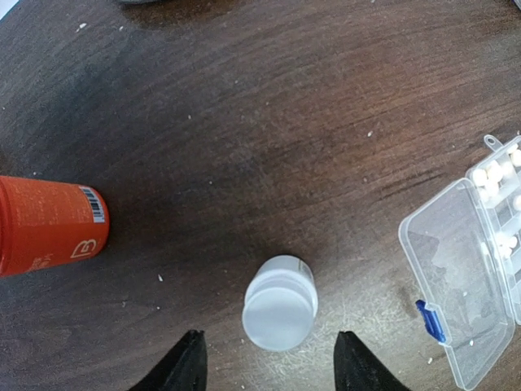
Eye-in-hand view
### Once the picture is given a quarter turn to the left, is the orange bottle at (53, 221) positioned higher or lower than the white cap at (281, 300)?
lower

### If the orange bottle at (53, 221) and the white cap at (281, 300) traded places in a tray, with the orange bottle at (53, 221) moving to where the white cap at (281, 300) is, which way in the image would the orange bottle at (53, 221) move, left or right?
right

